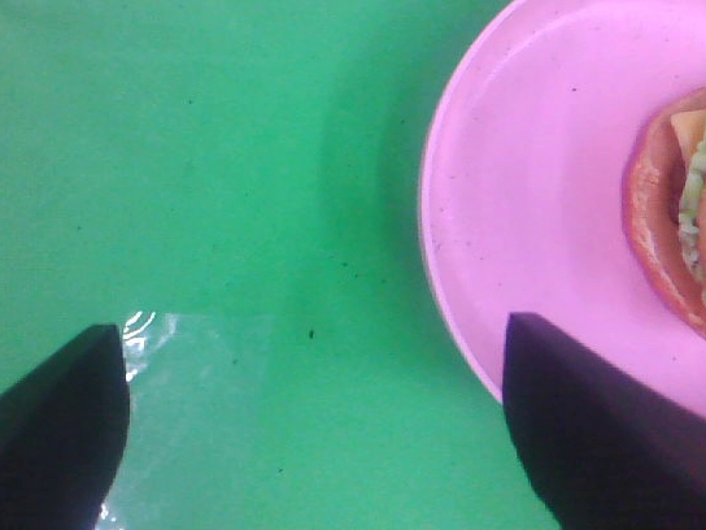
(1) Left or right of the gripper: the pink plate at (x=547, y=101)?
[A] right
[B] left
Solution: A
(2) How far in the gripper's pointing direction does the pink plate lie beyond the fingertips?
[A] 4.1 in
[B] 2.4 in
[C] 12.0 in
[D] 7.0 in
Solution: D
